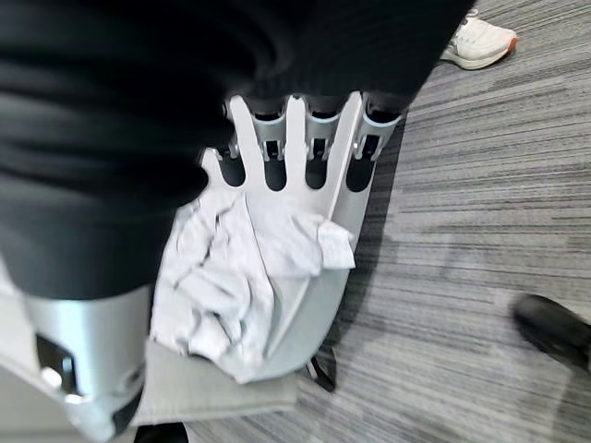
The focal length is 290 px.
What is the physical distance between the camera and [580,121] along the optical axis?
55.0 cm

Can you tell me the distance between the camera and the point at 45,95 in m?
0.044

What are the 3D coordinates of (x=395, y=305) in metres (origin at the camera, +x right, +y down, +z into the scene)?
(0.242, 0.147, 0.622)

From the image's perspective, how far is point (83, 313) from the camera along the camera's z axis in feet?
0.200

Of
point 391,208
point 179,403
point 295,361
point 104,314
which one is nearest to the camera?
point 104,314

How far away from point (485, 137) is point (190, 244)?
66.2cm

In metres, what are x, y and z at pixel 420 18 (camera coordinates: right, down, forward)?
(0.029, -0.045, 0.061)

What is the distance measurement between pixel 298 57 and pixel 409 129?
813 mm

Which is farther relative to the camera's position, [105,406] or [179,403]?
[179,403]

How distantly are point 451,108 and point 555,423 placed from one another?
66.2 centimetres

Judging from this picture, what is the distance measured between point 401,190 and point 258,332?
524 mm

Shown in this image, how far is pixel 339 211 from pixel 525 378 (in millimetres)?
407

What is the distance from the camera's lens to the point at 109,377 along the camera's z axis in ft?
0.222

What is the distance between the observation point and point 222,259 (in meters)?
0.416

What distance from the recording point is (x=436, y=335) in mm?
561

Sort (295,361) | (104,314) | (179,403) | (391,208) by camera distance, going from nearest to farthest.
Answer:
(104,314) < (179,403) < (295,361) < (391,208)

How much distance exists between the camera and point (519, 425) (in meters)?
0.452

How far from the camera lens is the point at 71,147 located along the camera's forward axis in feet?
0.156

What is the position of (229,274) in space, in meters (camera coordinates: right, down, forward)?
(-0.070, 0.051, 0.389)

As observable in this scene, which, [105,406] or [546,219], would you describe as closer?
[105,406]

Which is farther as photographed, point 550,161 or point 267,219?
point 550,161

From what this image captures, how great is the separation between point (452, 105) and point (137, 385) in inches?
34.19

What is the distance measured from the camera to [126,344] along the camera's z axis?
0.069 meters
